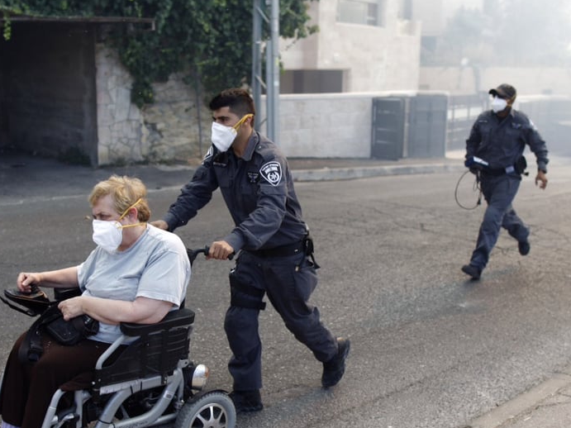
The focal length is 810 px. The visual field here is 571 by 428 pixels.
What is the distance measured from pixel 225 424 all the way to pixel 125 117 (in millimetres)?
11702

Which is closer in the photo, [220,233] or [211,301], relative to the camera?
[211,301]

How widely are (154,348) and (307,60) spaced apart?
20.2 metres

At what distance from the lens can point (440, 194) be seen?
547 inches

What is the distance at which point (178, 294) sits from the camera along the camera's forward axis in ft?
12.6

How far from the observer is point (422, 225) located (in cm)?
1067

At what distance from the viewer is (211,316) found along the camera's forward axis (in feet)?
21.4

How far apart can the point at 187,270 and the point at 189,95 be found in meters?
12.8

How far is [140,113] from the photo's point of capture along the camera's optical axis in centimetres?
1547

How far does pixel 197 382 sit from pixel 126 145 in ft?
38.5

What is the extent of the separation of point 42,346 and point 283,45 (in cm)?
1811

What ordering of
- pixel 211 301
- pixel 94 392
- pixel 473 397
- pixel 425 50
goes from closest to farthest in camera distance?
pixel 94 392, pixel 473 397, pixel 211 301, pixel 425 50

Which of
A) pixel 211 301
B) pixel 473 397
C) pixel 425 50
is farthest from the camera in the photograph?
pixel 425 50

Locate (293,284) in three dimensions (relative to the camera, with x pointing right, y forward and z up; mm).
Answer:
(47, 4613, -401)

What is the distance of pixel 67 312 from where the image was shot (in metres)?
3.67

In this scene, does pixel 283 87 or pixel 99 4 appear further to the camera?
pixel 283 87

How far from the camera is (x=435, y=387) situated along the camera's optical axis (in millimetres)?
5229

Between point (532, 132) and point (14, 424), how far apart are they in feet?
19.9

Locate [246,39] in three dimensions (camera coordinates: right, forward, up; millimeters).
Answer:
(-798, 16615, 3590)

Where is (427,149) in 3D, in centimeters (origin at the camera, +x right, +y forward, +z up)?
(376, 2140, 172)

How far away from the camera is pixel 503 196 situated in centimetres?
812

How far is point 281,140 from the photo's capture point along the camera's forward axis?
18160 mm

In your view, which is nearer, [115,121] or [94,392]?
[94,392]
